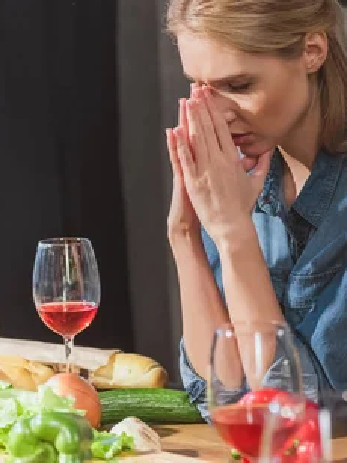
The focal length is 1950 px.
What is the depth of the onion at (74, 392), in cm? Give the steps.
Endpoints: (49, 378), (100, 424)
Real size ~ 7.8 cm
Apparent size = sqrt((100 - 49)**2 + (424 - 378)**2) = 69 px
Distance = focal length * real size / apparent size = 1950 * 7.8 / 69 = 220.4 cm
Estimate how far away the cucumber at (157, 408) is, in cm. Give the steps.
Endpoints: (101, 407), (197, 407)
Real size ~ 11.4 cm
Apparent size = 197 - 101 = 96 px
Distance = focal length * real size / apparent size = 1950 * 11.4 / 96 = 231.6 cm
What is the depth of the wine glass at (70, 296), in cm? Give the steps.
Endpoints: (66, 237), (66, 370)
Real size ~ 16.0 cm
Apparent size = 370 - 237 = 133 px
Distance = focal length * real size / apparent size = 1950 * 16.0 / 133 = 234.6 cm
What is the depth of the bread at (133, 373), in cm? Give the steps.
Endpoints: (89, 375), (167, 373)
Real size ~ 9.8 cm
Apparent size = sqrt((167 - 89)**2 + (375 - 373)**2) = 78 px
Distance = focal length * real size / apparent size = 1950 * 9.8 / 78 = 245.0 cm
